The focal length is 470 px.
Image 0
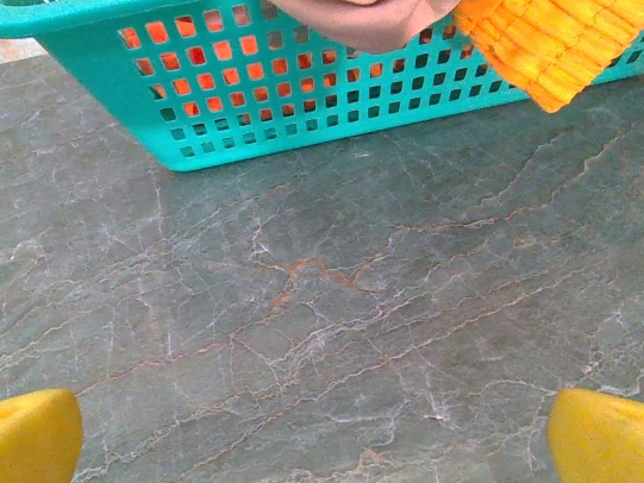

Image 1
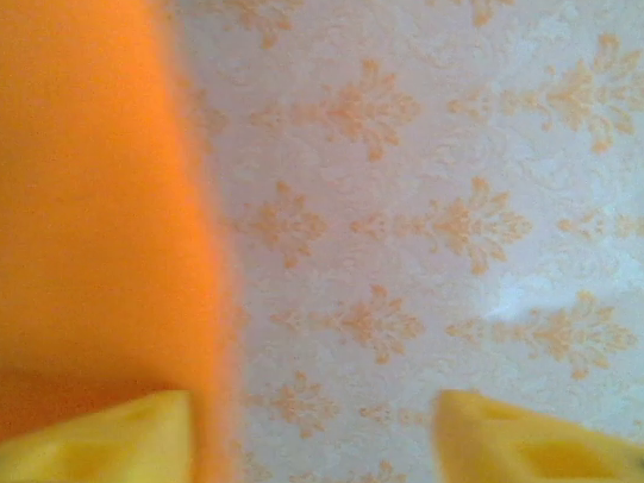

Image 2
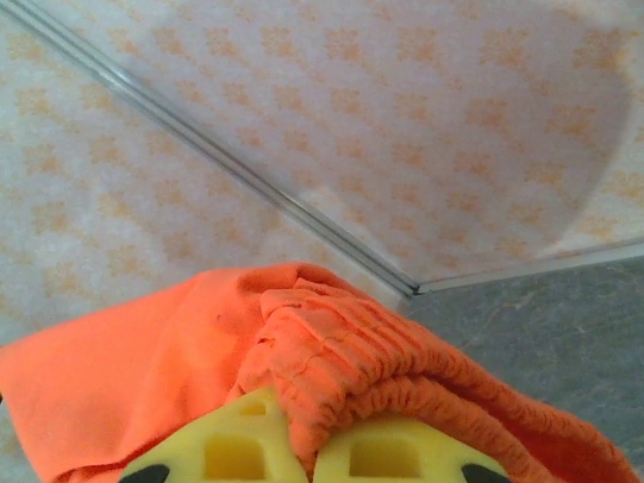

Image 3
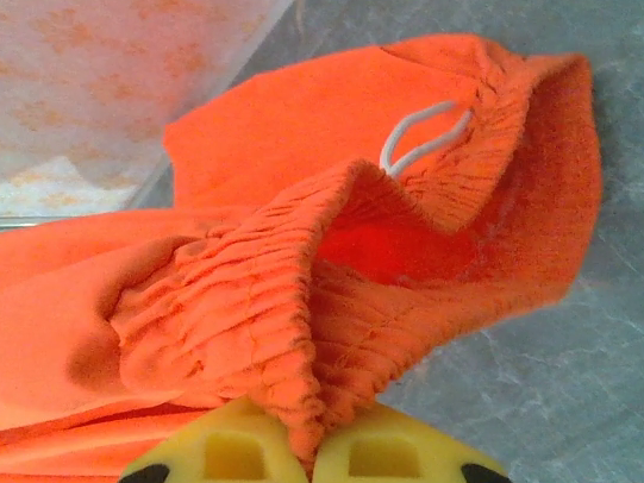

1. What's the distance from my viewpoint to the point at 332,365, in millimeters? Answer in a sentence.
It's about 81 millimeters away.
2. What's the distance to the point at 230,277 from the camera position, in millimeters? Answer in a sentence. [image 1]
The point at 230,277 sits about 332 millimeters away.
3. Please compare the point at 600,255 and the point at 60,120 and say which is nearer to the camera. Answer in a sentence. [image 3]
That's the point at 600,255.
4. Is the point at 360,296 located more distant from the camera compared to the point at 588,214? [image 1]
Yep
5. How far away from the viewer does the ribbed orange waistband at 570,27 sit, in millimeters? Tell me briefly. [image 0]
143 millimeters.
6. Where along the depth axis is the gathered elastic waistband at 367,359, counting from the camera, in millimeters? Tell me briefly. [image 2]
74 millimeters or so.
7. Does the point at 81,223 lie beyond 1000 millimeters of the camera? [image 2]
Nope
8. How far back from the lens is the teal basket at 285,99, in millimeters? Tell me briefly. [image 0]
Around 210 millimeters.
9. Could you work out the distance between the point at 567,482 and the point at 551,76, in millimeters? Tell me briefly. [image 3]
Straight line: 227 millimeters.
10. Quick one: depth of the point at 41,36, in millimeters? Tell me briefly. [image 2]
735 millimeters.
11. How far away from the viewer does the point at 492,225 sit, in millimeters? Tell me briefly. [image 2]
Estimated at 755 millimeters.
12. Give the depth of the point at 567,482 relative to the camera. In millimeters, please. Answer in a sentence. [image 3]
I'd estimate 267 millimeters.
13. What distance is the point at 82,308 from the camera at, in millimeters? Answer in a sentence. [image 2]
Its depth is about 691 millimeters.
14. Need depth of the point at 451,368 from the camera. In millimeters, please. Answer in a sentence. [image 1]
It's about 305 millimeters away.
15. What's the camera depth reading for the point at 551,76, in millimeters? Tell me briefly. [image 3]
Around 244 millimeters.
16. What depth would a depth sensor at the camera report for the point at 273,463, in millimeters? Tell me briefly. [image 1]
Maybe 368 millimeters.
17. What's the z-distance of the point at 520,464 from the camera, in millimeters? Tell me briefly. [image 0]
Somewhere near 146 millimeters.
